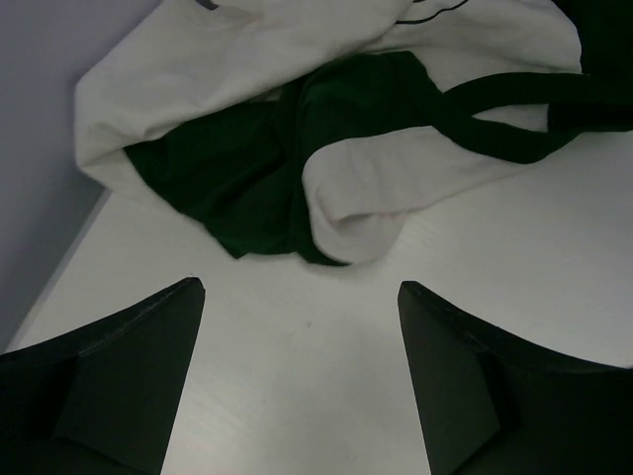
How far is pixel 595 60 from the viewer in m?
0.28

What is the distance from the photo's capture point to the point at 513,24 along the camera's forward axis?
0.30m

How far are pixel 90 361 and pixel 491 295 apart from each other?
0.919 ft

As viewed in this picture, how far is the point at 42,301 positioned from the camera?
0.32m

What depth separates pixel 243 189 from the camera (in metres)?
0.27

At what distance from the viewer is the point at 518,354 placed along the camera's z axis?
7.5cm

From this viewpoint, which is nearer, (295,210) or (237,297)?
(295,210)

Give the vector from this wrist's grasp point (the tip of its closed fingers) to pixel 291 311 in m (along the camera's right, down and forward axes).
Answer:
(-0.011, 0.035, 0.152)

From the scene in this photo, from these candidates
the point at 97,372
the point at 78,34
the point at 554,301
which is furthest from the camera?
the point at 554,301

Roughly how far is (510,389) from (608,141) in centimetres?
31.8

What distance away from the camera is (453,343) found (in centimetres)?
8.9

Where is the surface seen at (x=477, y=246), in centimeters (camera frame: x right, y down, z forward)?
(12.6, 0.2, 29.5)

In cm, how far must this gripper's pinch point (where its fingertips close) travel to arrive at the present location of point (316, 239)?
13.2

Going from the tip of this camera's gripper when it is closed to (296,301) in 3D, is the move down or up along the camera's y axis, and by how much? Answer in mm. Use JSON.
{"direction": "down", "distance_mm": 28}

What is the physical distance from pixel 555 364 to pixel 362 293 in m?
0.23

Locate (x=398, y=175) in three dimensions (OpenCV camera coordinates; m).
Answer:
(0.067, -0.053, 0.303)

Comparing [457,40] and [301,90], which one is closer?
[301,90]

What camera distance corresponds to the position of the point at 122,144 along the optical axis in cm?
28.5

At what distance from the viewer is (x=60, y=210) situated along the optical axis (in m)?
0.32

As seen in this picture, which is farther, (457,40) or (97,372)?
(457,40)

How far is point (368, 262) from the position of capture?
30.0cm

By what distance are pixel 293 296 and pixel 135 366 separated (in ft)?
0.68

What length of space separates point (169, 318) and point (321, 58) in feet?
0.73

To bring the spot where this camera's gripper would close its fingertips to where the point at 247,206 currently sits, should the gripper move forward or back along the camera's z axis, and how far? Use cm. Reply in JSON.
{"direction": "forward", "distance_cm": 11.9}

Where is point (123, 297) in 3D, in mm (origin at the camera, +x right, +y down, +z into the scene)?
(-154, 43, 312)

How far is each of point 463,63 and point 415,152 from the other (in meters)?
0.08

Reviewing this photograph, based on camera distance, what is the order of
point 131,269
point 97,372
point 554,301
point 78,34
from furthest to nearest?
point 131,269 > point 554,301 > point 78,34 > point 97,372
